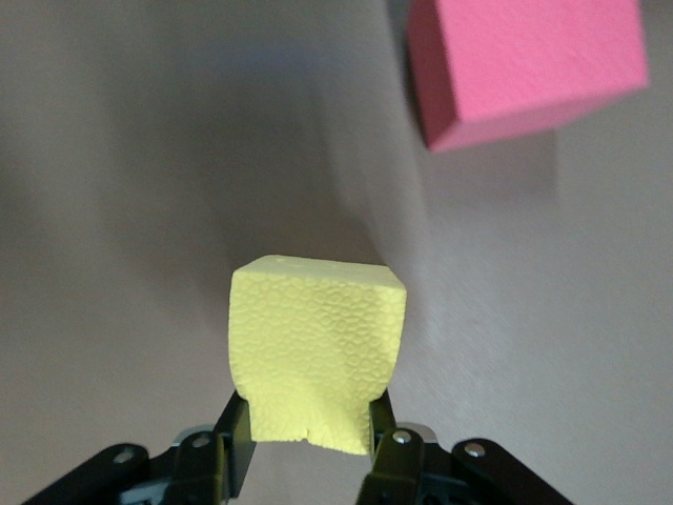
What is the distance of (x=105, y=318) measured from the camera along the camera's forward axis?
20.3 centimetres

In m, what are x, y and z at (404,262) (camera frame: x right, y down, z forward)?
(0.031, 0.004, 0.194)

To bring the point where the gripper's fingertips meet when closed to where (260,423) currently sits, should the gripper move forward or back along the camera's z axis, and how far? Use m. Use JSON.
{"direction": "back", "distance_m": 0.026}

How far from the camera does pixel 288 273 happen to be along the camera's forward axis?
13.4 cm

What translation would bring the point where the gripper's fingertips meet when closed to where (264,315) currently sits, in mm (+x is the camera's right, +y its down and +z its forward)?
(-13, -40, -31)

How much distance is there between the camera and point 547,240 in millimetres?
191

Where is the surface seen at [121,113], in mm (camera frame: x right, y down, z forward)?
(-105, -68, 194)

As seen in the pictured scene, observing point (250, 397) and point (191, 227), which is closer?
point (250, 397)

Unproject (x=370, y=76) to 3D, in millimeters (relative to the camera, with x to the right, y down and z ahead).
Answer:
(15, -83, 188)

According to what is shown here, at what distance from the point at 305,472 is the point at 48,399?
0.137 metres

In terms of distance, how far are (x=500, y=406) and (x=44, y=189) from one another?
0.814ft

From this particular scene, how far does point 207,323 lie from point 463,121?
0.148m

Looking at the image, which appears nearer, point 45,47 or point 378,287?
point 378,287

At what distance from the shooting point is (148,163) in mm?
196

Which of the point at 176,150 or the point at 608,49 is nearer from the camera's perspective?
the point at 608,49

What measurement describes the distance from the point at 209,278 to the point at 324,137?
88 millimetres

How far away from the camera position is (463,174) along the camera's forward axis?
190mm

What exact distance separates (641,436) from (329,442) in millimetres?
164

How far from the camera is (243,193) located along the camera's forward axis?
195 mm

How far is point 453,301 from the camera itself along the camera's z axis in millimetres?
195

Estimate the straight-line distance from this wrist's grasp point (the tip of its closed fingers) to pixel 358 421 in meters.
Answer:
0.034

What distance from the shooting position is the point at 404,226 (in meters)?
0.193

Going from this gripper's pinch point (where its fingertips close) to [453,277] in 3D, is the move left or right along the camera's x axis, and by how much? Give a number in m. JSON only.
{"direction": "right", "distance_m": 0.065}

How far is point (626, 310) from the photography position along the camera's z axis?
0.192 metres

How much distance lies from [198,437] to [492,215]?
0.501 ft
